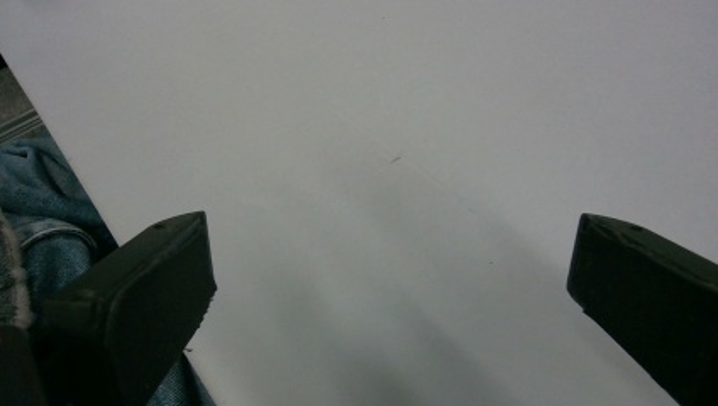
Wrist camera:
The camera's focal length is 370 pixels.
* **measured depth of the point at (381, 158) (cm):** 17.9
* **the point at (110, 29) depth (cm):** 25.9
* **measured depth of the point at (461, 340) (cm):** 13.3
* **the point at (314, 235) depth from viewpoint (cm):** 15.9
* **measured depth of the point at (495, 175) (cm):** 16.9
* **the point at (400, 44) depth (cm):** 22.5
